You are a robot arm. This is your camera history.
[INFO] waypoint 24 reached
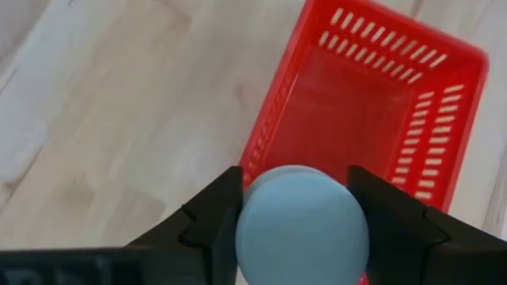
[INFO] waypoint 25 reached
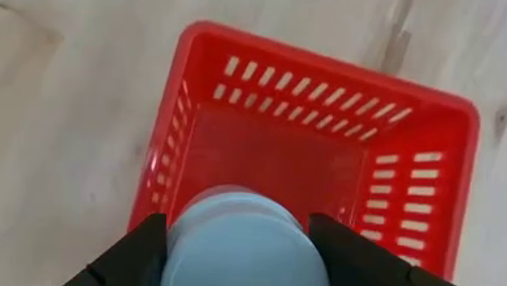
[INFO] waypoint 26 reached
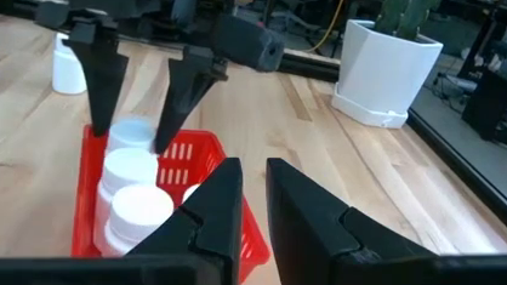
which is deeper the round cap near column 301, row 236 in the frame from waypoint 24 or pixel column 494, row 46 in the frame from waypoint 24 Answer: Pixel column 494, row 46 in the frame from waypoint 24
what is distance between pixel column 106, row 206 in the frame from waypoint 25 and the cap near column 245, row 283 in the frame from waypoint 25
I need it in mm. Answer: 124 millimetres
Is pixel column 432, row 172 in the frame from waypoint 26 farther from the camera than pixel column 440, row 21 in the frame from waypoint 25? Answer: Yes
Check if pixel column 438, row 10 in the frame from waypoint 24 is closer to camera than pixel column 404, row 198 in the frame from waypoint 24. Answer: No
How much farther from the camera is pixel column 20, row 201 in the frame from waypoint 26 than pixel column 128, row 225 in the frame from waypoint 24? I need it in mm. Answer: 89 millimetres
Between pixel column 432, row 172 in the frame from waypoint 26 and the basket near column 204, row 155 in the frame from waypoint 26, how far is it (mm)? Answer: 343 millimetres
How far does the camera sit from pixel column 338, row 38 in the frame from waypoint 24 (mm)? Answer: 217 millimetres
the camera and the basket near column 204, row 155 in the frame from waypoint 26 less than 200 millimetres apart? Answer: No
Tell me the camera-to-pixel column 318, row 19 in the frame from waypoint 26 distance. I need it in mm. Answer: 3600 millimetres
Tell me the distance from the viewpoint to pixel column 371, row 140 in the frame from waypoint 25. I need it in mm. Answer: 208 millimetres
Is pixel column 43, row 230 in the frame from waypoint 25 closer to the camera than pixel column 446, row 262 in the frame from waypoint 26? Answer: No
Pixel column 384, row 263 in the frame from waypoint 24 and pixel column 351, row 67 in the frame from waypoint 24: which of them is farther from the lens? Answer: Pixel column 351, row 67 in the frame from waypoint 24
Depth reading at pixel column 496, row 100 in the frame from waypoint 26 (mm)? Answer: 3082 millimetres
